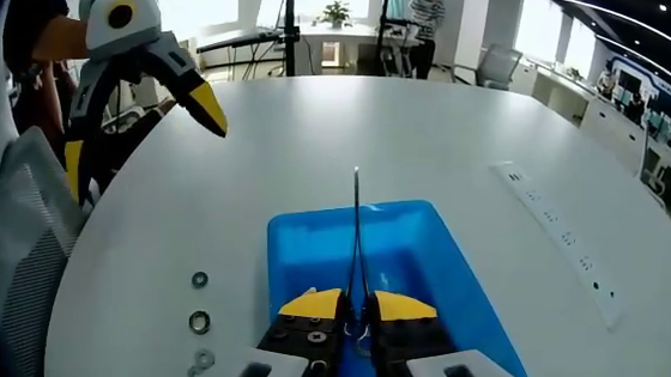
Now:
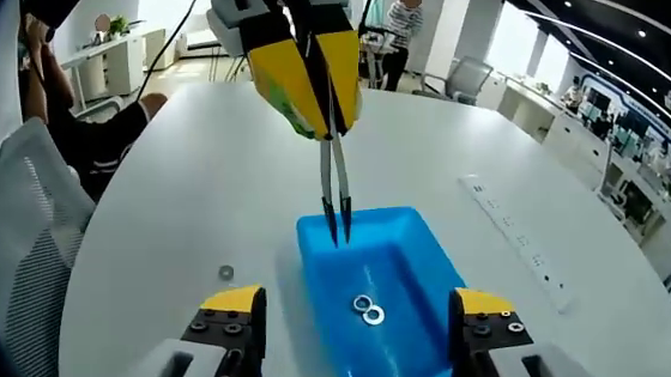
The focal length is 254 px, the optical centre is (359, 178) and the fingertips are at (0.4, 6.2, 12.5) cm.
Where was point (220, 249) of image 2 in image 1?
[201, 254]
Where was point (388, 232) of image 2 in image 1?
[398, 230]
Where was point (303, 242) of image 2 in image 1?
[273, 243]
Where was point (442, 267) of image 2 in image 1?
[459, 271]
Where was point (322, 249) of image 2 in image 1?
[297, 250]
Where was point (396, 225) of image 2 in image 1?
[407, 222]
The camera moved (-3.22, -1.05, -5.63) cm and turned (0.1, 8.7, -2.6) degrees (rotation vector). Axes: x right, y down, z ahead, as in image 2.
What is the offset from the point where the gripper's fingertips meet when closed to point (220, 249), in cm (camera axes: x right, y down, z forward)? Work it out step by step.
In image 1: (201, 254)
Lens distortion: too large to triangulate
Depth by eye ≈ 22.1 cm
Right of the camera ≈ -14.0 cm
Down from the camera ≈ 7.2 cm
From the fingertips = (right, down, depth) − fingertips = (-14.0, 7.2, 22.1) − (0.4, 6.2, 12.5) = (-14.4, 1.0, 9.6) cm
Between the fingers? no
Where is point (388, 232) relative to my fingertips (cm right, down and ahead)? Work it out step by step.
In image 1: (398, 230)
Lens distortion: small
Without the rotation = (398, 230) rotated by (-0.1, -8.7, 2.6) degrees = (357, 231)
Shift in x = 357 − 388 = -31 px
Pixels from centre = 357 − 359 = -2 px
Depth = (focal length × move right − pixels from centre × move ahead) ÷ shift = (254 × (-3.22) − (-2) × (-5.63)) ÷ (-31) = (-817.88 − 11.26) ÷ (-31) = -829.14 ÷ (-31) = 26.7 cm
Right of the camera ≈ 3.1 cm
Down from the camera ≈ 5.9 cm
From the fingertips = (right, down, depth) − fingertips = (3.1, 5.9, 26.7) − (0.4, 6.2, 12.5) = (2.7, -0.3, 14.2) cm
Between the fingers? no
